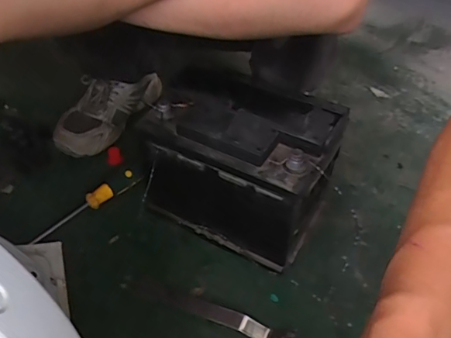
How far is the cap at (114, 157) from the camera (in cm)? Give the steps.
Edge pixels: (115, 146), (115, 165)
True size ≈ 3.3 cm
Size in the image = 165 - 146 = 19 px
Focal length ≈ 450 px
Distance from the camera = focal length × true size / size in the image = 450 × 3.3 / 19 = 78.2 cm
